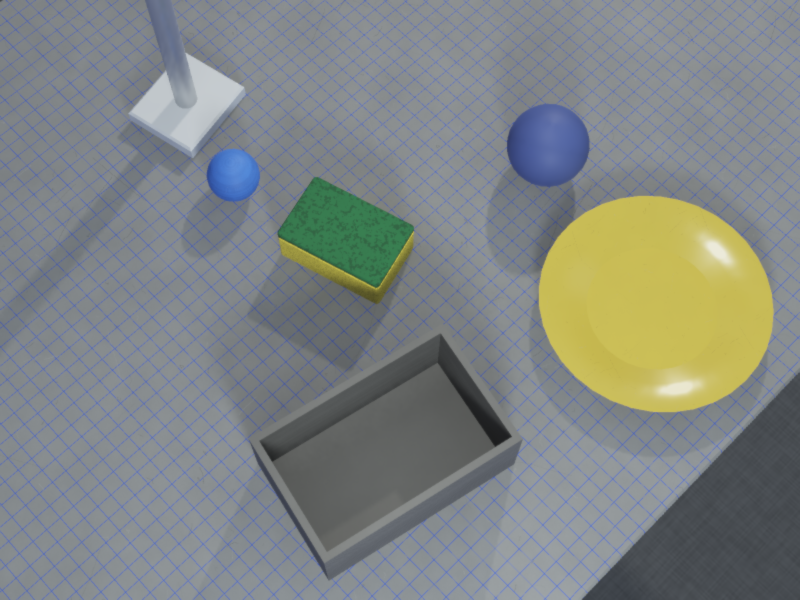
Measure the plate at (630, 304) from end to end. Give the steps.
Actual size ≈ 18.2 cm
Opposite edges: (539, 304), (772, 304)
Apparent size = 772 − 539 = 233 px
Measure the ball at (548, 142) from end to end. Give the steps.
Actual size ≈ 6.5 cm
Opposite edges: (548, 104), (548, 186)
Apparent size = 186 − 104 = 82 px
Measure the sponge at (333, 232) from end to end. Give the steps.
Actual size ≈ 9.6 cm
Opposite edges: (292, 211), (400, 267)
Apparent size = √((400 − 292)² + (267 − 211)²) = 122 px
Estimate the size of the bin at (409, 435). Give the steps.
Actual size ≈ 16.6 cm
Opposite edges: (286, 510), (487, 389)
Apparent size = √((487 − 286)² + (510 − 389)²) = 235 px
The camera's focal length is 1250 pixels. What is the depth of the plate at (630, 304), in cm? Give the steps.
Depth = focal length × actual size / apparent size = 1250 × 18.2 / 233 = 97.6 cm
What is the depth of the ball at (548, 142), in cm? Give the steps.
Depth = focal length × actual size / apparent size = 1250 × 6.5 / 82 = 99.1 cm
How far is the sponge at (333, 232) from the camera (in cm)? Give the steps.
Depth = focal length × actual size / apparent size = 1250 × 9.6 / 122 = 98.4 cm
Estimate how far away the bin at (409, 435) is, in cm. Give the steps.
Depth = focal length × actual size / apparent size = 1250 × 16.6 / 235 = 88.3 cm
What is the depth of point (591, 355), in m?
0.967
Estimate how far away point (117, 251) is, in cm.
101.1
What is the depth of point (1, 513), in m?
0.928
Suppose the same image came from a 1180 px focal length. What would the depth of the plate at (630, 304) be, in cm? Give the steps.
Depth = focal length × actual size / apparent size = 1180 × 18.2 / 233 = 92.2 cm
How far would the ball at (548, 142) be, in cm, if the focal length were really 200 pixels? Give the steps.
Depth = focal length × actual size / apparent size = 200 × 6.5 / 82 = 15.9 cm
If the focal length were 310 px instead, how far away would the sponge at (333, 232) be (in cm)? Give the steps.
Depth = focal length × actual size / apparent size = 310 × 9.6 / 122 = 24.4 cm
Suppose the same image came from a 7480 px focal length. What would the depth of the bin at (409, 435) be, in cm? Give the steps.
Depth = focal length × actual size / apparent size = 7480 × 16.6 / 235 = 528.4 cm
